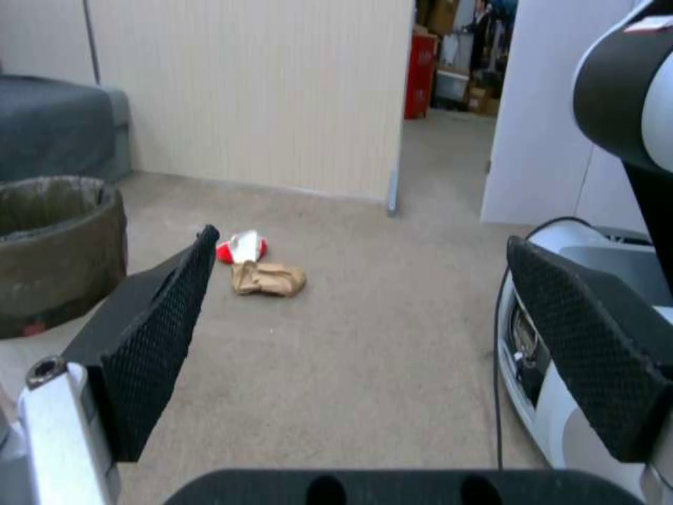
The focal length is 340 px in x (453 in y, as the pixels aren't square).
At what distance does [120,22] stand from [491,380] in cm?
169.0

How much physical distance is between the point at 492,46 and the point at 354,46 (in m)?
4.71

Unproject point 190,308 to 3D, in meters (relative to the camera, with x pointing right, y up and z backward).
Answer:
(-0.044, -0.012, -0.101)

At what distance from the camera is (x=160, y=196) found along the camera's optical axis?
1418 millimetres

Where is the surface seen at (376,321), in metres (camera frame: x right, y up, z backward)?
(0.097, -0.132, -0.878)

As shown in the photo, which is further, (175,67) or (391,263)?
(175,67)

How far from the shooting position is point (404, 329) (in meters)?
0.86

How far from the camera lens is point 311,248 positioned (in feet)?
3.82

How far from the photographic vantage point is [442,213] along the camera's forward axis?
150.3 cm

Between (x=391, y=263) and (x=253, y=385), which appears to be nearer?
(x=253, y=385)

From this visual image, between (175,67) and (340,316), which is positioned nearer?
(340,316)

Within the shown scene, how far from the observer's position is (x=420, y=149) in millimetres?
2429

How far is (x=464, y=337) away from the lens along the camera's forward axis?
0.86 meters

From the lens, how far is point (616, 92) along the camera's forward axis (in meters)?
0.49

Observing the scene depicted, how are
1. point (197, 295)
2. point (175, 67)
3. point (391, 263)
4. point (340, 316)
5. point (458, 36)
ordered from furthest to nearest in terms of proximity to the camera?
point (458, 36) → point (175, 67) → point (391, 263) → point (340, 316) → point (197, 295)

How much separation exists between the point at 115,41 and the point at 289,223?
973 mm

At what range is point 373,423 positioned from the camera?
641 mm

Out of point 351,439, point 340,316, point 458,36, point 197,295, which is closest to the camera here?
point 197,295

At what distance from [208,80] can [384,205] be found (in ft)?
2.81

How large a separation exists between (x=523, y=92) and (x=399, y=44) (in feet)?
1.60

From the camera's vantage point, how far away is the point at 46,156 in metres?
1.11

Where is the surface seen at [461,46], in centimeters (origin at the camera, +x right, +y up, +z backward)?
(165.5, 206.6, -459.1)

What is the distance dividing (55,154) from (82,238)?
0.82m
